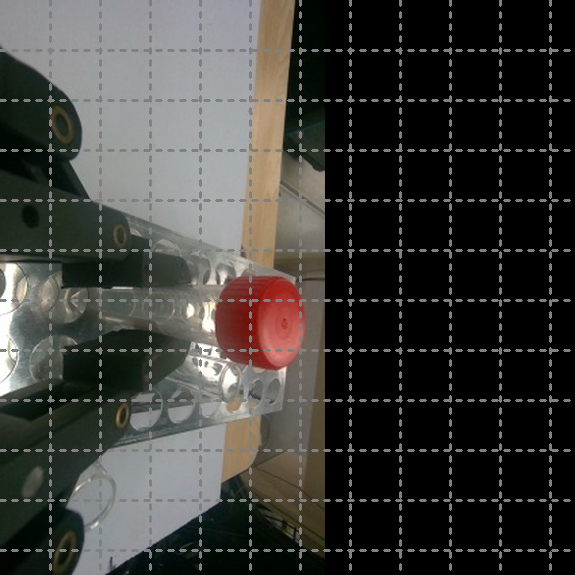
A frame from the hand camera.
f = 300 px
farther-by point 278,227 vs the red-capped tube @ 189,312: 1577 mm
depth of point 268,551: 946 mm
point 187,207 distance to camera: 249 mm
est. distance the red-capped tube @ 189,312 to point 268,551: 1259 mm
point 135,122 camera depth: 211 mm
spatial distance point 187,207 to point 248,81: 164 mm
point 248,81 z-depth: 296 mm
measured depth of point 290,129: 1394 mm
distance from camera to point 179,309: 79 mm
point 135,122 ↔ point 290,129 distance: 1482 mm
